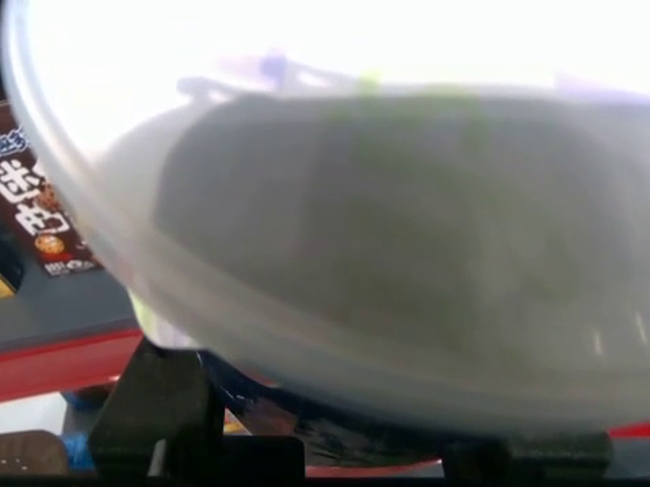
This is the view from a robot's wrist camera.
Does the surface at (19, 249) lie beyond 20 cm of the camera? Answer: Yes
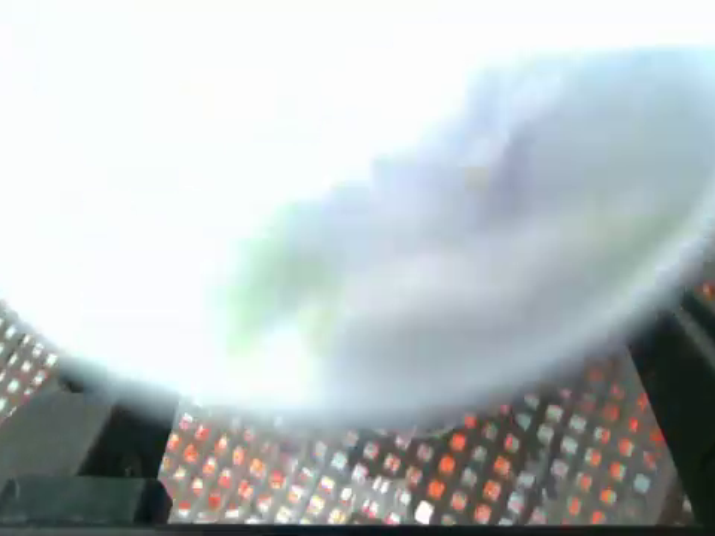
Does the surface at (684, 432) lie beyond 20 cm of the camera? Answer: No
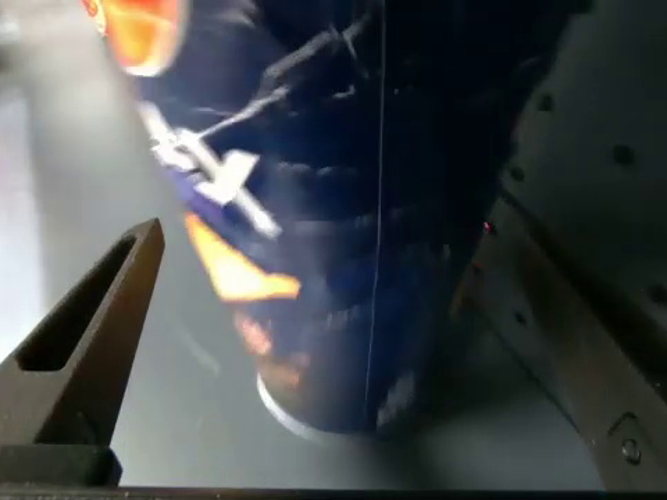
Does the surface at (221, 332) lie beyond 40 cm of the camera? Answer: No
